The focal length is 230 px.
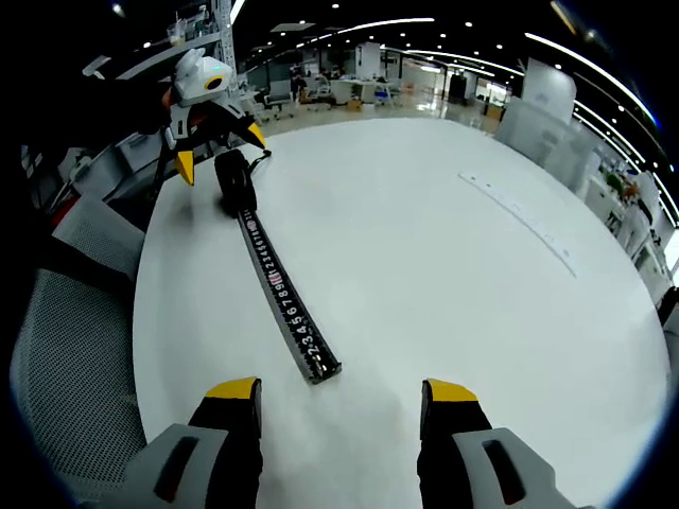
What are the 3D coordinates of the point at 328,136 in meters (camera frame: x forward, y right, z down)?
(0.468, -0.033, -0.321)

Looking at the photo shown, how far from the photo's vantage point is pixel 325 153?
398mm

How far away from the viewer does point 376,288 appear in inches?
8.08

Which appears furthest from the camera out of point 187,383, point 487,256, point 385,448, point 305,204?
point 305,204

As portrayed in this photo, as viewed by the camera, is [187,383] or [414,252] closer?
[187,383]

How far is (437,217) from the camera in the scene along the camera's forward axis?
0.891 ft

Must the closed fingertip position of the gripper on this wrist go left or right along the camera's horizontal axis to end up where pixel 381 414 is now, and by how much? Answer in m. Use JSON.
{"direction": "right", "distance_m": 0.025}

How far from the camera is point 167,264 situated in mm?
231

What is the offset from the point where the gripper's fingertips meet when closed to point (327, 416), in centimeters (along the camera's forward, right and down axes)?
(1.2, -1.5, 4.3)

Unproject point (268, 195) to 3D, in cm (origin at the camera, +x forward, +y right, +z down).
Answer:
(30.6, -10.7, -11.0)

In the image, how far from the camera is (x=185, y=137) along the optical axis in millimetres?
212

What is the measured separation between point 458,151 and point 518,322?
17.83 inches

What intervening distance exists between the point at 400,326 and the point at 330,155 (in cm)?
34.7

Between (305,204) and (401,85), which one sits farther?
(401,85)

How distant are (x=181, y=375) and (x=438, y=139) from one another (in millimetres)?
690

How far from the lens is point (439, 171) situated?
35.9 centimetres

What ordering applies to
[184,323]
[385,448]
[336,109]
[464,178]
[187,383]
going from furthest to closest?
1. [336,109]
2. [464,178]
3. [184,323]
4. [187,383]
5. [385,448]

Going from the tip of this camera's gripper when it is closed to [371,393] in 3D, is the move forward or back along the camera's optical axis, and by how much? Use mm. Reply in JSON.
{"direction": "forward", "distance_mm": 22}

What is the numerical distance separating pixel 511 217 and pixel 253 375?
1.339ft

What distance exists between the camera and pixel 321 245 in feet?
0.788

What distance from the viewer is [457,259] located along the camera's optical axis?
22.8cm

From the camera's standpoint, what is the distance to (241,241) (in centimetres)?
24.9

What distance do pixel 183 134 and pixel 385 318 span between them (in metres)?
0.345

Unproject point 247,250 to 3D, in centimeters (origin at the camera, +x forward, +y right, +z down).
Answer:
(23.9, -10.7, -2.3)

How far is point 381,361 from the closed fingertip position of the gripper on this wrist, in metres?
0.048

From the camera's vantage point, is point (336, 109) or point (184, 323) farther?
point (336, 109)

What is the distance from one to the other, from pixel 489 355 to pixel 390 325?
3.87 inches
